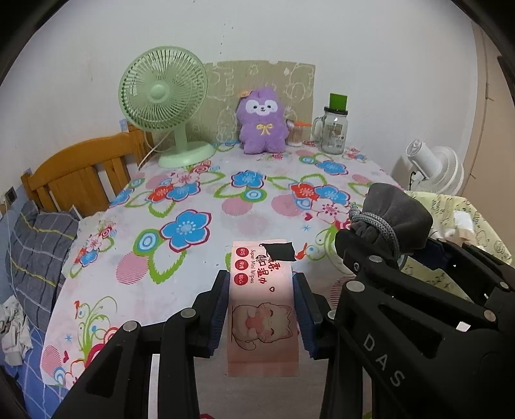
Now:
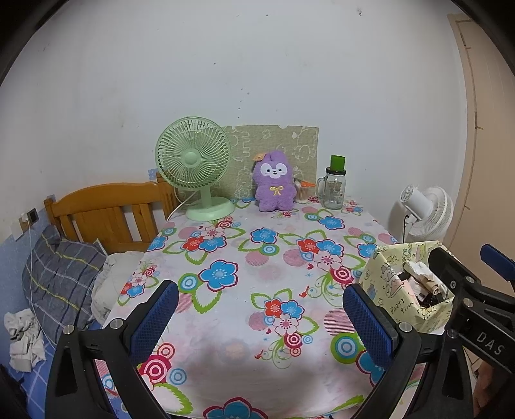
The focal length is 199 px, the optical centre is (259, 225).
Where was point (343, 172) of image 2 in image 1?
[344, 112]
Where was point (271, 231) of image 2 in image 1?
[257, 174]
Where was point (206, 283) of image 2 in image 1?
[168, 240]
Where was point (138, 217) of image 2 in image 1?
[111, 174]
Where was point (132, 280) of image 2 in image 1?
[87, 244]
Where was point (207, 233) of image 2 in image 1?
[178, 180]
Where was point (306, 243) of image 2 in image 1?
[302, 188]
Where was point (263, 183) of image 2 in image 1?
[248, 121]
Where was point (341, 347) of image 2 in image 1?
hidden
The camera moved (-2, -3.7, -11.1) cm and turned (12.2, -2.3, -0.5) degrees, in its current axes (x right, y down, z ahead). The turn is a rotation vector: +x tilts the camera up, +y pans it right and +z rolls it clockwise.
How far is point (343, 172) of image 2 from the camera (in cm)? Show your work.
Same point in image 1: (344, 112)
Lens distortion: too large to triangulate
Depth by eye ≈ 62.8 cm
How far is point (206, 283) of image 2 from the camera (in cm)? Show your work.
Same point in image 1: (168, 240)
Lens distortion: too large to triangulate
Depth by eye ≈ 38.5 cm
